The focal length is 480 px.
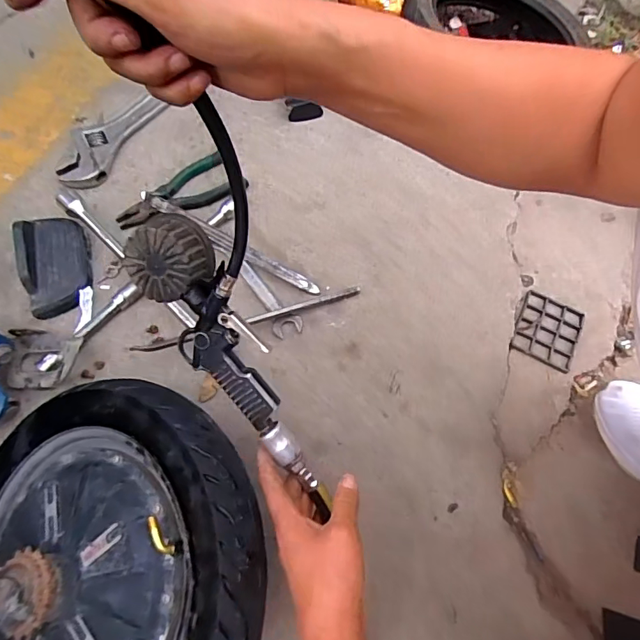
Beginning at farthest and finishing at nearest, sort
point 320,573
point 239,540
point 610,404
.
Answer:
point 610,404 → point 239,540 → point 320,573

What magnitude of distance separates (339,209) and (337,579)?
1.683 ft

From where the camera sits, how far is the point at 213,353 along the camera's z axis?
16.27 inches

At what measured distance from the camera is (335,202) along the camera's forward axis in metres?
0.711

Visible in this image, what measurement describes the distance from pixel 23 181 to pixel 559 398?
0.827m

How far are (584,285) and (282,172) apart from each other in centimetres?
48.1

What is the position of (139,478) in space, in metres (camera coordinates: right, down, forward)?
(-0.161, 0.141, 0.424)

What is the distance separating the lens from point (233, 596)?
0.356 meters

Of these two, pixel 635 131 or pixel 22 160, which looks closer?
pixel 635 131

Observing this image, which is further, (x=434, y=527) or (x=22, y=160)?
(x=22, y=160)

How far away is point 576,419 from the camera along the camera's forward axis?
2.037ft

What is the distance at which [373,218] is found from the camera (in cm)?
70.5

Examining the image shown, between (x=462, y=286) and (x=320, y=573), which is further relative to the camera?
(x=462, y=286)

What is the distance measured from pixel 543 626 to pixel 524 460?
0.572 feet

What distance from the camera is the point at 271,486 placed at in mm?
399

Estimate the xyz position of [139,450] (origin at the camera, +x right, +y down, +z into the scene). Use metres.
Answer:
(-0.163, 0.118, 0.429)

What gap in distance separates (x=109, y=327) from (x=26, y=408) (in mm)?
138

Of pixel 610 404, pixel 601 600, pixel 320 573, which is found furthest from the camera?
pixel 610 404

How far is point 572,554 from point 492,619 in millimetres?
120

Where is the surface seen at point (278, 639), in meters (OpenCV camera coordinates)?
(-0.045, 0.341, 0.508)

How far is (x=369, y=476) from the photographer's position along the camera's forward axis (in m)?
0.571

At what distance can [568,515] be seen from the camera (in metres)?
0.560

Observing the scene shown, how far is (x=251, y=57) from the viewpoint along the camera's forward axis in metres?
0.235
